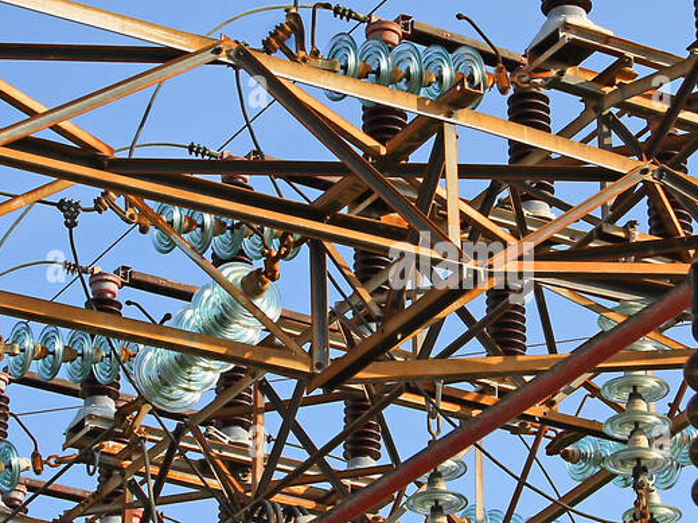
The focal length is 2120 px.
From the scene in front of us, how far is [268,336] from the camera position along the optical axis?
17486 millimetres

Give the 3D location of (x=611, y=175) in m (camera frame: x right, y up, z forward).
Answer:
(1.62, 0.53, 13.05)

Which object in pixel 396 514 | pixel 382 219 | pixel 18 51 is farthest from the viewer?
pixel 396 514

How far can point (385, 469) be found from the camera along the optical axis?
17.8m

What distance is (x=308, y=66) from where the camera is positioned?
11796mm

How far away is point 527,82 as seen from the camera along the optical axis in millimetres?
14449

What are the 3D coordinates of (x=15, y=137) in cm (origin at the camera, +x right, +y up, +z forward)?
(-166, 61, 1068)

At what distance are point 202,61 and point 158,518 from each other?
5335mm

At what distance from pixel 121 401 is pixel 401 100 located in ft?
26.4

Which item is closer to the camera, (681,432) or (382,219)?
(382,219)

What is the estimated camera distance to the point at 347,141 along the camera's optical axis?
11865mm

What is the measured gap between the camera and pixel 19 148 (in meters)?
11.5

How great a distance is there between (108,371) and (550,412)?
4.29 meters

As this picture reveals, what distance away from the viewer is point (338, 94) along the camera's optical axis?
1188cm

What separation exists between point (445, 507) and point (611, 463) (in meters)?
2.14

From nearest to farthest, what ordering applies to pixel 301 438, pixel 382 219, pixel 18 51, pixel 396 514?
pixel 18 51, pixel 382 219, pixel 301 438, pixel 396 514

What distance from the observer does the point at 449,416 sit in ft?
58.9

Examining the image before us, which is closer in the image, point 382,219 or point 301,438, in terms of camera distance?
point 382,219

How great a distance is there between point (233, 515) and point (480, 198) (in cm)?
574

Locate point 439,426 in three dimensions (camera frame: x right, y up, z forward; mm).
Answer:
(695, -1277, 16312)

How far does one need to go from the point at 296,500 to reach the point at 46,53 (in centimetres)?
902

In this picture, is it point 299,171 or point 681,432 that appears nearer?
point 299,171

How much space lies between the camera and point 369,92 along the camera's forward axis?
11954 millimetres
